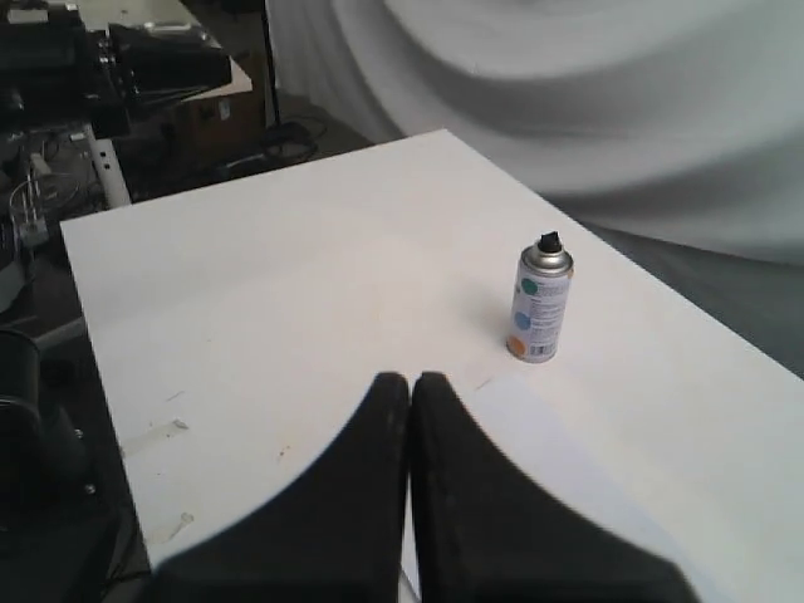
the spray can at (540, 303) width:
5.7 cm.
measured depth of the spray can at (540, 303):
69.4 cm.
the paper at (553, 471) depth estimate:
63.1 cm.
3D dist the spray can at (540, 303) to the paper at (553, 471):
17.9 cm.
